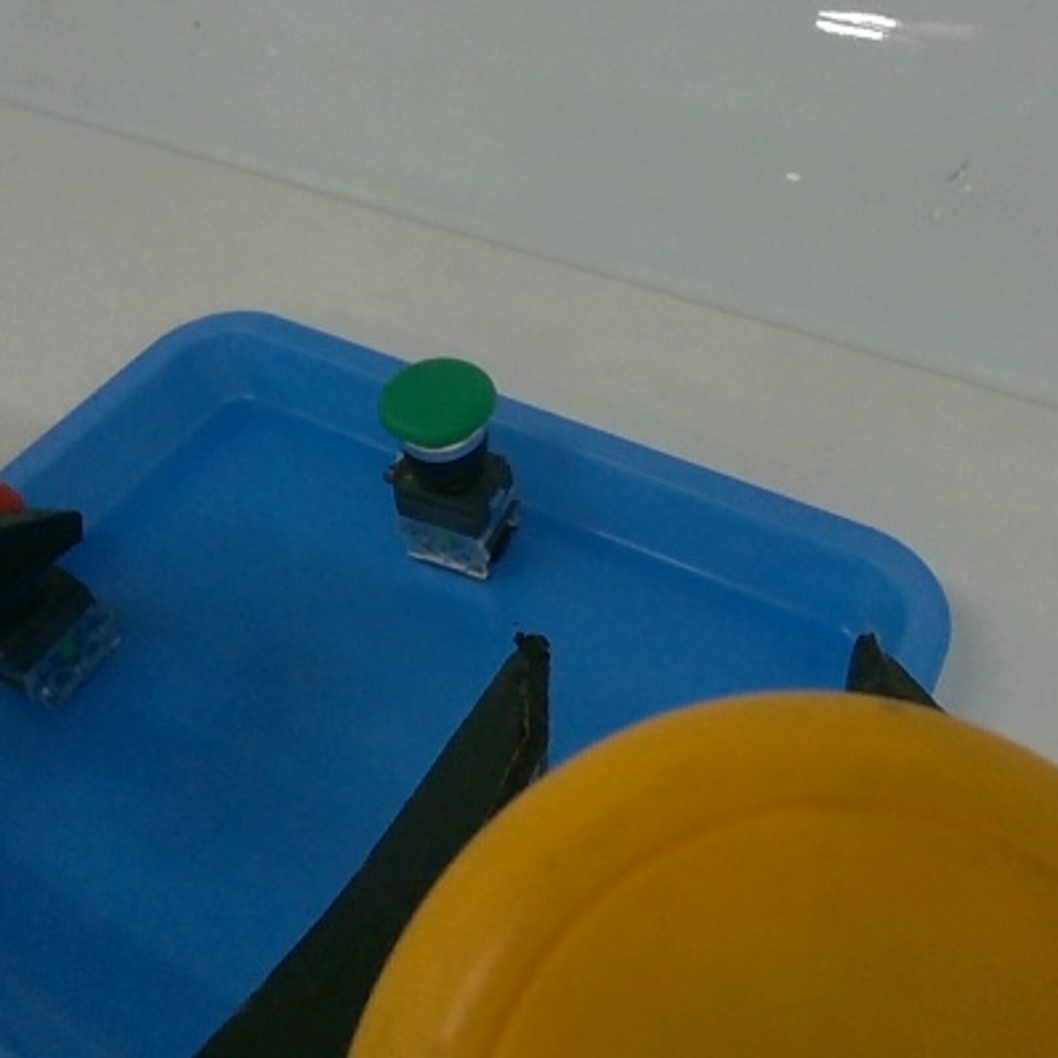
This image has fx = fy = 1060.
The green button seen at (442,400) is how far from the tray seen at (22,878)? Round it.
About 19 cm
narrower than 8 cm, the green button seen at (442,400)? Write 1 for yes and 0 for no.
1
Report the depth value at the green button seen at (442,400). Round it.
About 34 cm
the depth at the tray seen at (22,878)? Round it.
About 31 cm
